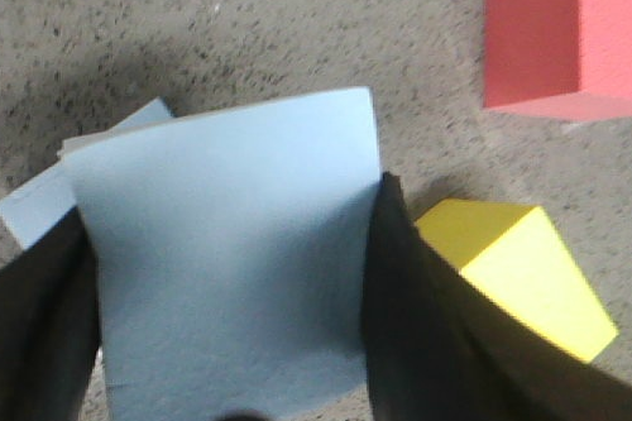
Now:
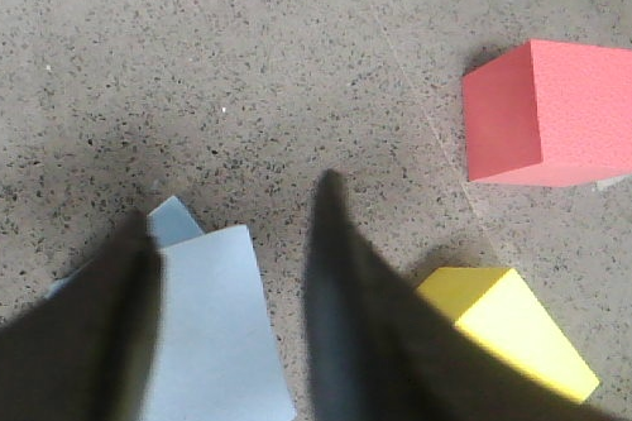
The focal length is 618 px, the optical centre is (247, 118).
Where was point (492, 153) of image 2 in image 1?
[516, 78]
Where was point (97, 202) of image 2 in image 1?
[63, 103]
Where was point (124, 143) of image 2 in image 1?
[97, 37]
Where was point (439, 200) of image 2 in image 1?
[449, 127]
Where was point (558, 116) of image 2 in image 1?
[601, 38]
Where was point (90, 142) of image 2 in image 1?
[56, 32]
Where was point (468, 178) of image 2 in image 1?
[483, 106]
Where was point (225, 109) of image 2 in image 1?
[218, 7]
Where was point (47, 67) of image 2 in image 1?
out of view
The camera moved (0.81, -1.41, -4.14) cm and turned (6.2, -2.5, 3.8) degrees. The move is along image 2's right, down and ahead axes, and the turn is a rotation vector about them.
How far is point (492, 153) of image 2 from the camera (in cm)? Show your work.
In image 1: (516, 78)
Lens distortion: small
With the camera's turn undone = (516, 78) rotated by (-6.2, 2.5, -3.8) degrees = (547, 126)
Parallax in x = 547 - 492 = 55 px
Pixels from centre = 547 - 247 = 300 px
Depth = (focal length × move right - pixels from centre × move ahead) / parallax = (618 × 0.81 - 300 × (-4.14)) / 55 = (500.58 - (-1242)) / 55 = 1742.58 / 55 = 31.7 cm
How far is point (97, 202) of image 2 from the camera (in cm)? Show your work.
In image 1: (63, 103)
Lens distortion: small
With the camera's turn undone = (63, 103) rotated by (-6.2, 2.5, -3.8) degrees = (93, 181)
Parallax in y = 181 - 202 = -21 px
Pixels from centre = 181 - 118 = 63 px
Depth = (focal length × move down - pixels from centre × move ahead) / parallax = (618 × (-1.41) - 63 × (-4.14)) / (-21) = (-871.38 - (-260.82)) / (-21) = -610.56 / (-21) = 29.1 cm
